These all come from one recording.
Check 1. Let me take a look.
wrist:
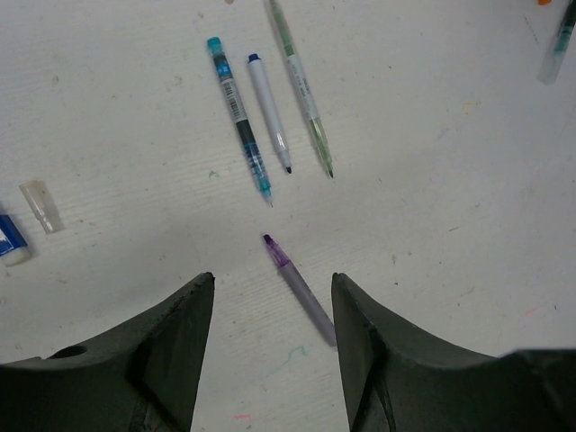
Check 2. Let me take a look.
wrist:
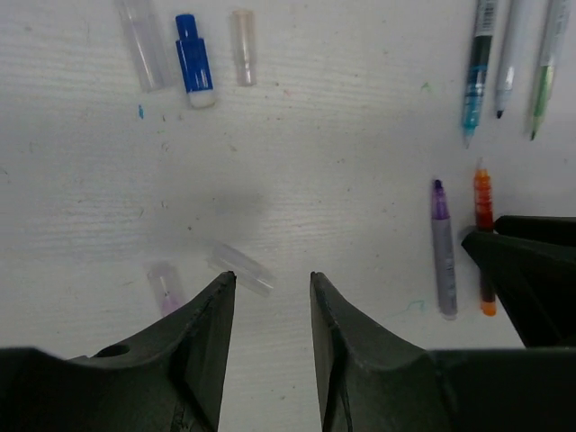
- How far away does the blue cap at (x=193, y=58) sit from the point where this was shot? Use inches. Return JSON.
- {"answer_in": 6.3}
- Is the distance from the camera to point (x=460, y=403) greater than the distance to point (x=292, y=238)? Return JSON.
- {"answer": false}
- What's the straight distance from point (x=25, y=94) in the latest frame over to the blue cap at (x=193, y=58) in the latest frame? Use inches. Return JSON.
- {"answer_in": 3.0}
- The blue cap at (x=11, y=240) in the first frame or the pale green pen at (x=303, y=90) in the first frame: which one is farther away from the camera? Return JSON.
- {"answer": "pale green pen"}
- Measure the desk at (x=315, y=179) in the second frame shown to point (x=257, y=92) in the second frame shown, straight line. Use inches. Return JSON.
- {"answer_in": 2.3}
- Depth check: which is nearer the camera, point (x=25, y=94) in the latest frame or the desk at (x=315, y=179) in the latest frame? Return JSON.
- {"answer": "point (x=25, y=94) in the latest frame"}
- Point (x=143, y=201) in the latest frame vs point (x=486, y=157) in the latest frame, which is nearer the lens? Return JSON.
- {"answer": "point (x=143, y=201) in the latest frame"}
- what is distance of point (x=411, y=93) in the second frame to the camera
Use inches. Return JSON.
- {"answer_in": 8.0}
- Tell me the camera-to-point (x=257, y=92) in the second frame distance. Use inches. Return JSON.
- {"answer_in": 7.1}
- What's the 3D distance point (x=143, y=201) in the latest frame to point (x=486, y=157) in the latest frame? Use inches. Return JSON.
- {"answer_in": 8.4}
